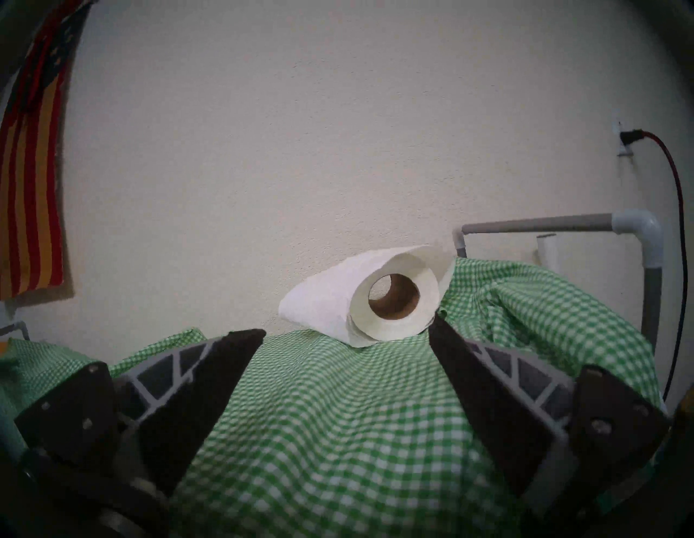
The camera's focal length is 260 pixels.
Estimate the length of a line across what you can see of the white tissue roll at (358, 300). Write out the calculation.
Real size ≈ 17.0 cm
Opposite edges: (282, 317), (450, 280)
Apparent size = √((450 − 282)² + (317 − 280)²) = 172 px
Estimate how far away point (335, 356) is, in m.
0.179
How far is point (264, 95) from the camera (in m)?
0.393
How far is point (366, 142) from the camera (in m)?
0.404
